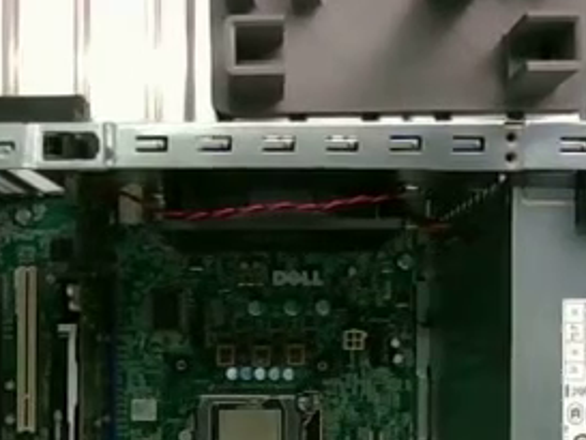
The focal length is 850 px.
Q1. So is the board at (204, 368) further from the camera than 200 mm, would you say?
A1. Yes.

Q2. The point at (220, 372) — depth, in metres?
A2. About 0.440 m.

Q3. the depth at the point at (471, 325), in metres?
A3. About 0.368 m.

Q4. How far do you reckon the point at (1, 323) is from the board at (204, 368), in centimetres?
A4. About 11.0 cm.

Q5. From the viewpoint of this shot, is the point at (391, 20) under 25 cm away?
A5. No.

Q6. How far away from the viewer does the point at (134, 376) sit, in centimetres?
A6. About 43.8 cm.

